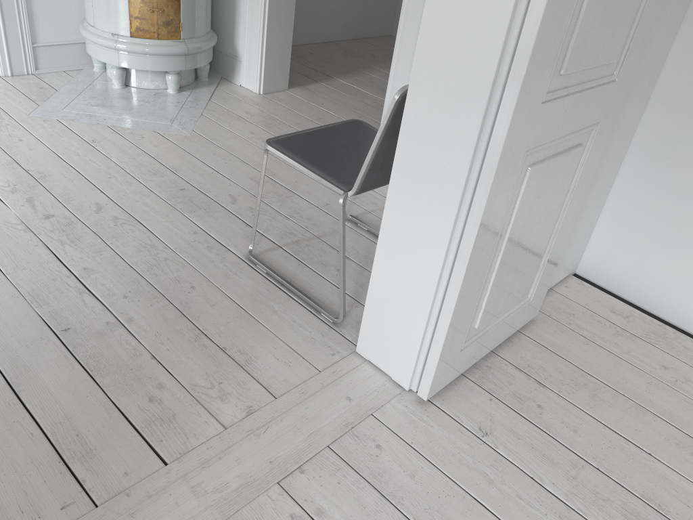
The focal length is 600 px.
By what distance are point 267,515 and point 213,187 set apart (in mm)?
1610

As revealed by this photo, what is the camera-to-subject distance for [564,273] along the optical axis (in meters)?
2.41

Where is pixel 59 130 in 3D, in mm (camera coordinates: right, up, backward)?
(-1395, 619, -2914)

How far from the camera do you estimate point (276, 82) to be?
12.5 ft

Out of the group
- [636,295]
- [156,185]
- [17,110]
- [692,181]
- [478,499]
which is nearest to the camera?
[478,499]

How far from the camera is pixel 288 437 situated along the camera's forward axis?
1564mm

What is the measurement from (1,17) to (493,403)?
323 cm

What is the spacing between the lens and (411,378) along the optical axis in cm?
175

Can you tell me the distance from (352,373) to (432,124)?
784 millimetres

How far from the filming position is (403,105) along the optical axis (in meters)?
1.64

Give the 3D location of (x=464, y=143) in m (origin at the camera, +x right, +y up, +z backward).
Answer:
(0.27, 0.26, -1.37)

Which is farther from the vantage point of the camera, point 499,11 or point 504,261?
point 504,261

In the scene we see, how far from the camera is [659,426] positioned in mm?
1798

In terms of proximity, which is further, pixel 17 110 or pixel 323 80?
pixel 323 80

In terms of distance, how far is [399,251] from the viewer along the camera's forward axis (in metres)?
1.62

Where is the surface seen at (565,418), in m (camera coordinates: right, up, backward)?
(0.65, -0.47, -1.77)

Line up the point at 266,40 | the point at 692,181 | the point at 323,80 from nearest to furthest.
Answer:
1. the point at 692,181
2. the point at 266,40
3. the point at 323,80

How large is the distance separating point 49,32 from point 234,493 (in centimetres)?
313

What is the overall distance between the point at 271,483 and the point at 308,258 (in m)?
1.00

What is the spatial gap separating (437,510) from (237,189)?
168 cm

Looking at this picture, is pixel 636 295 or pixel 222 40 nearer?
pixel 636 295

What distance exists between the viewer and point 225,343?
72.2 inches

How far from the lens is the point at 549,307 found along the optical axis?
2.25 metres
